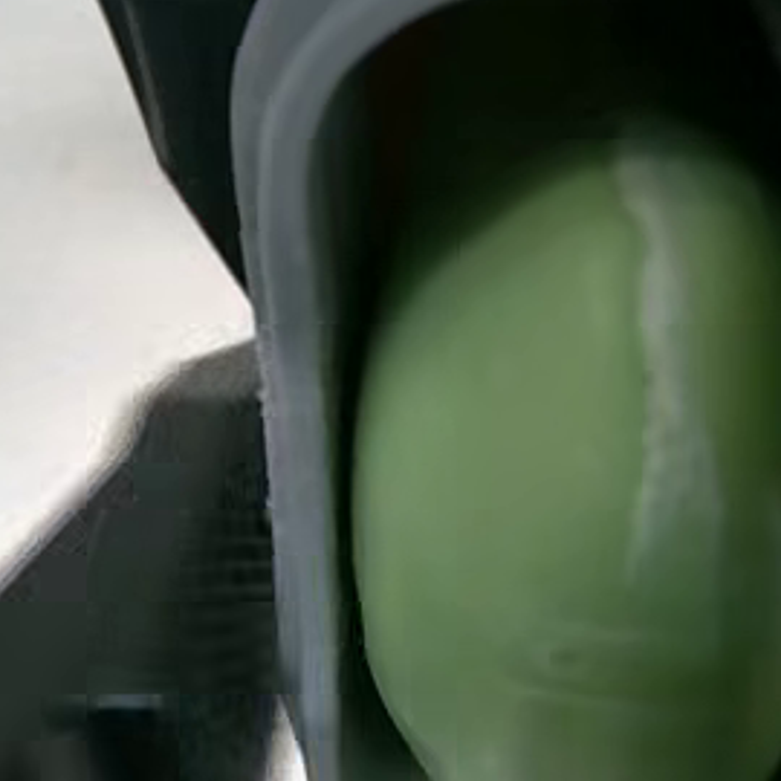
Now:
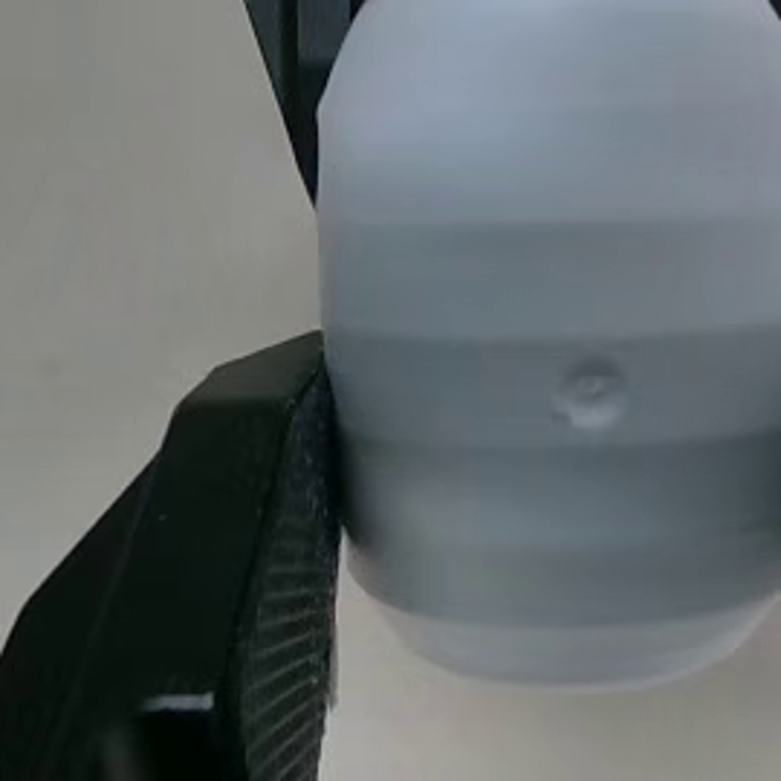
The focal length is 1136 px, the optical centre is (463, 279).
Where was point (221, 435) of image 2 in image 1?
on the gripper
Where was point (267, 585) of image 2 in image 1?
on the gripper
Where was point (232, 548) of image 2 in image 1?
on the gripper
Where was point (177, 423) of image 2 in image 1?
on the gripper
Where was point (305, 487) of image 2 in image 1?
on the gripper
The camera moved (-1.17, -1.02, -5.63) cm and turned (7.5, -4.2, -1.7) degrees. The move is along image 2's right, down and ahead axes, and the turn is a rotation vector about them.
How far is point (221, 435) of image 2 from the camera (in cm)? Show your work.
In image 1: it moves with the camera, so can't triangulate
Depth ≈ 7.3 cm
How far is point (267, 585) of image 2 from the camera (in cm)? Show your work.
In image 1: it moves with the camera, so can't triangulate
Depth ≈ 6.5 cm
